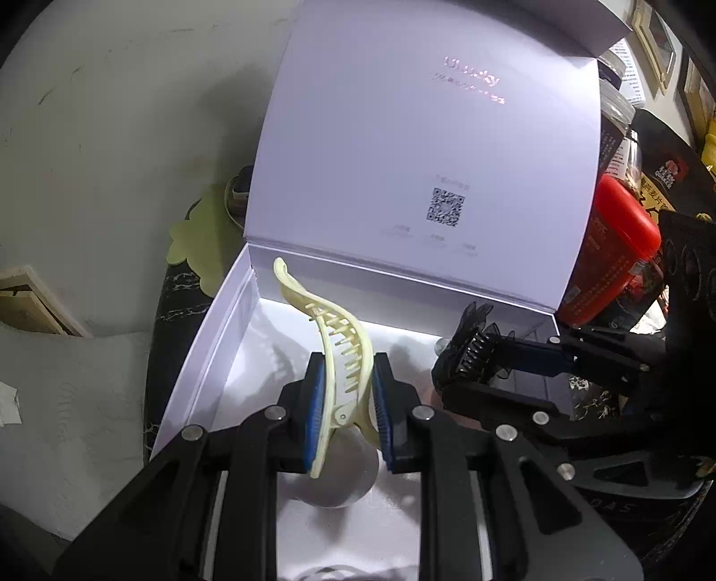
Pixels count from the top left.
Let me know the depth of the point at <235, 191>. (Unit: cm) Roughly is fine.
About 25 cm
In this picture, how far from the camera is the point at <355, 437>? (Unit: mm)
About 121 mm
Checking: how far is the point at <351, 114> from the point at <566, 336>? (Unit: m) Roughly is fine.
About 0.18 m
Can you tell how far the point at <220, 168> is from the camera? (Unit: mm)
About 272 mm
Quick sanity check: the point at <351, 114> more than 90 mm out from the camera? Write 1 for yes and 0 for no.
1
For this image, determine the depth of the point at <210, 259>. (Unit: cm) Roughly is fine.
About 22 cm
